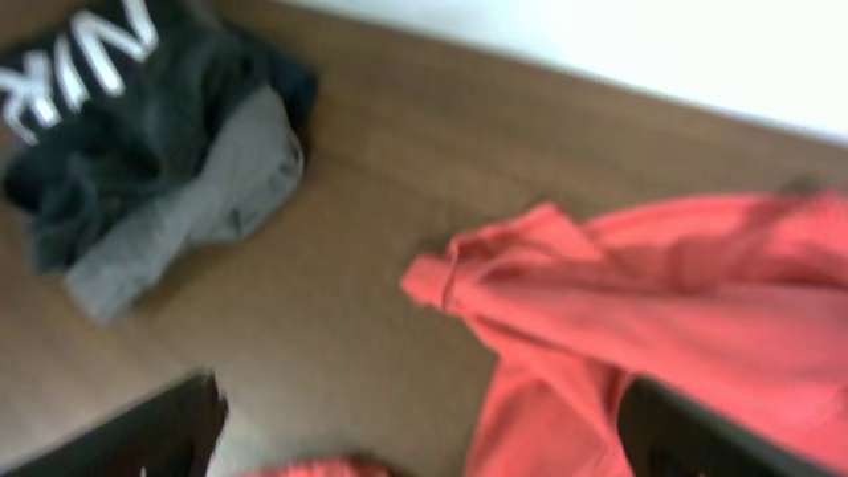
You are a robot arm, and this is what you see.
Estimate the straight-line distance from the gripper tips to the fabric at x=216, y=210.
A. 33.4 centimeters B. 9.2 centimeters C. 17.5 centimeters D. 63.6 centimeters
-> A
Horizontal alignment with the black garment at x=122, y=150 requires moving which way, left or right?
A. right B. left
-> B
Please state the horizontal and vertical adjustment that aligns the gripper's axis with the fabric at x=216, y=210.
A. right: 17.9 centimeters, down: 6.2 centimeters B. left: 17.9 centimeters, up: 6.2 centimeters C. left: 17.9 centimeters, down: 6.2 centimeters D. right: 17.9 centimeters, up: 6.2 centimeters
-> C
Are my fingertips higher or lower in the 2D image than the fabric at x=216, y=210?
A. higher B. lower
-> B
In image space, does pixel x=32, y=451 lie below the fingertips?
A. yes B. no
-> A
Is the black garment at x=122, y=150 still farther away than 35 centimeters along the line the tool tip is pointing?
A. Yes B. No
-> B
